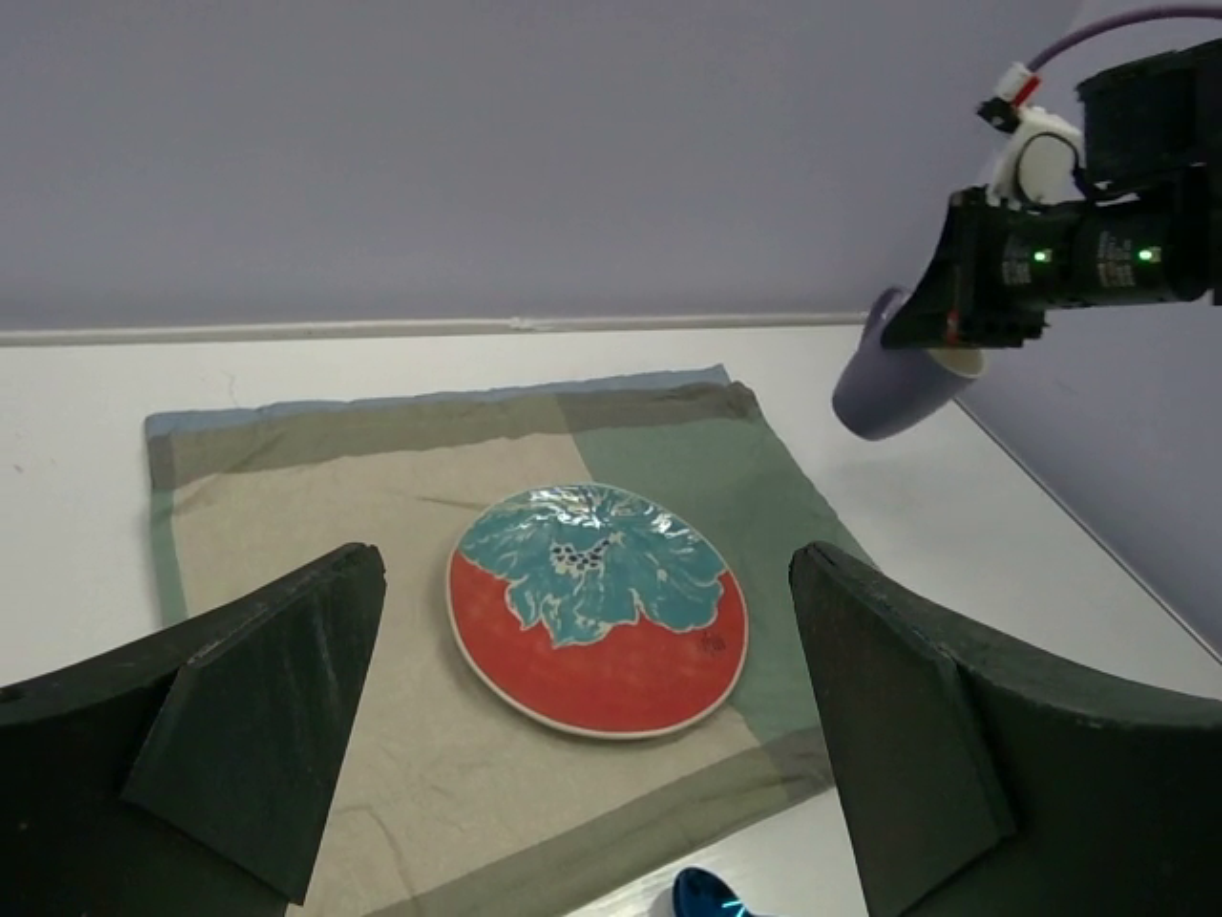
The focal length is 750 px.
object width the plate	20.9 cm
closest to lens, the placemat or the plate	The placemat
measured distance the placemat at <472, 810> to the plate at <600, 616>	15.9 cm
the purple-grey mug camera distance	56.1 cm
